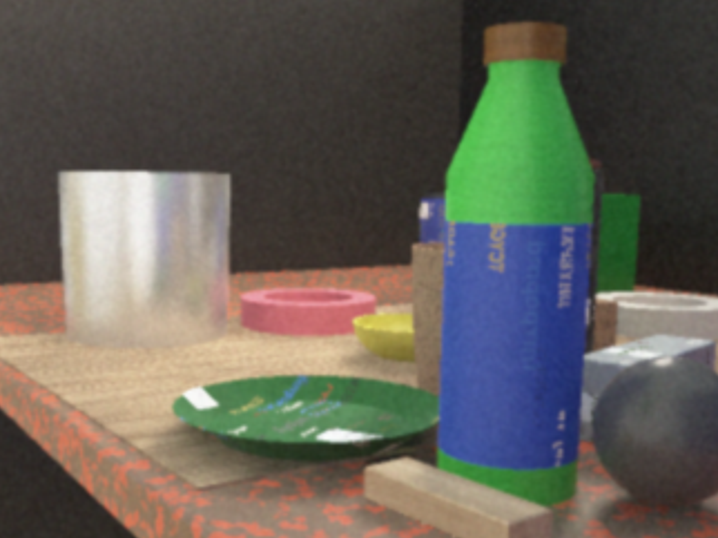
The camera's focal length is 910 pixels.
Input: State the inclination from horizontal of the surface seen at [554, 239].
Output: About 90°.
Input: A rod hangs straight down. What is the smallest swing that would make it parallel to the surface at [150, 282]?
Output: About 1°.
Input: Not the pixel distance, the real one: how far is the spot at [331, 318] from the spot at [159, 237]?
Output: About 0.15 m.
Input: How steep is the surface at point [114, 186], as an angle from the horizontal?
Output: About 90°.
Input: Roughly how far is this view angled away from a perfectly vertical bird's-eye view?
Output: About 85°.
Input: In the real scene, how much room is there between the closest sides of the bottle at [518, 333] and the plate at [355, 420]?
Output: About 0.01 m.
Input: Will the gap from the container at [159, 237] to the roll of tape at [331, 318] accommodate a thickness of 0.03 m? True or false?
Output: False.
